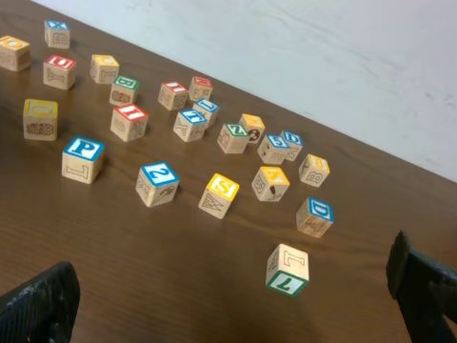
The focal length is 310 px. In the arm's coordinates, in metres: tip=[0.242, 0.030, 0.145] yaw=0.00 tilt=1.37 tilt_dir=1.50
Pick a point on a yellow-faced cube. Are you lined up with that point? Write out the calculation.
Yellow-faced cube: at (222, 189)
Spot straight below the gripper: below the image
Error right in the image ≈ 0.036 m
Error up in the image ≈ 0.189 m
Image right, in the arm's axes = (cos(yaw), sin(yaw)) = (cos(0.00), sin(0.00)) = (1.000, 0.000)
Image up, in the arm's axes = (-sin(yaw), cos(yaw)) = (0.000, 1.000)
Move = error right × image right + error up × image up = 0.036 × (1.000, 0.000) + 0.189 × (0.000, 1.000) = (0.036, 0.189) m
New position = tip + move = (0.242, 0.030) + (0.036, 0.189) = (0.278, 0.219) m
Length of the move = √(0.036² + 0.189²) = 0.192 m
Lined up (within 0.02 m)? 0.192 ≥ 0.02, so no
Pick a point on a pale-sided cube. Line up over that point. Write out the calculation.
Pale-sided cube: at (288, 272)
Spot straight below the gripper: below the image
Error right in the image ≈ 0.100 m
Error up in the image ≈ 0.108 m
Image right, in the arm's axes = (cos(yaw), sin(yaw)) = (cos(0.00), sin(0.00)) = (1.000, 0.000)
Image up, in the arm's axes = (-sin(yaw), cos(yaw)) = (0.000, 1.000)
Move = error right × image right + error up × image up = 0.100 × (1.000, 0.000) + 0.108 × (0.000, 1.000) = (0.100, 0.108) m
New position = tip + move = (0.242, 0.030) + (0.100, 0.108) = (0.342, 0.138) m
Length of the move = √(0.100² + 0.108²) = 0.147 m
Lined up already (within 0.02 m)? 0.147 ≥ 0.02, so no
